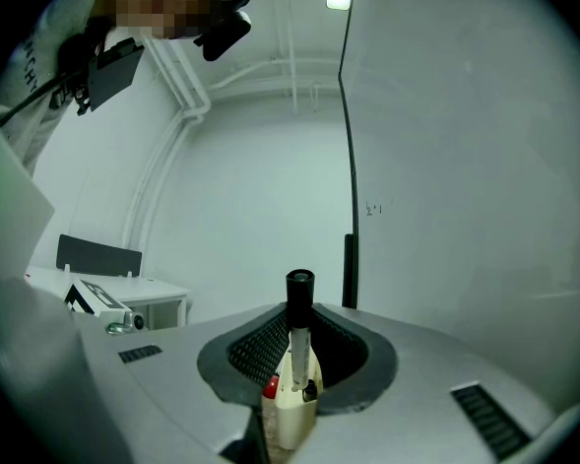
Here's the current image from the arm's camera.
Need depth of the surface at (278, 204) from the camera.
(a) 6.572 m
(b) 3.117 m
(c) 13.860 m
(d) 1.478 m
d
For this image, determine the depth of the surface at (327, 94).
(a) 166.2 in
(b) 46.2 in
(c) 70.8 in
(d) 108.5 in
c
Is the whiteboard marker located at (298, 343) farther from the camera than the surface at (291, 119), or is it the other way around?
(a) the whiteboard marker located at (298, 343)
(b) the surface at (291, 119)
b
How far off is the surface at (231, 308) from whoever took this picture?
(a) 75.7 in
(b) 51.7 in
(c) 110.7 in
b
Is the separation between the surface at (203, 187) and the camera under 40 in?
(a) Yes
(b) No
b
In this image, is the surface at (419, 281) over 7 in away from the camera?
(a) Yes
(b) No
b
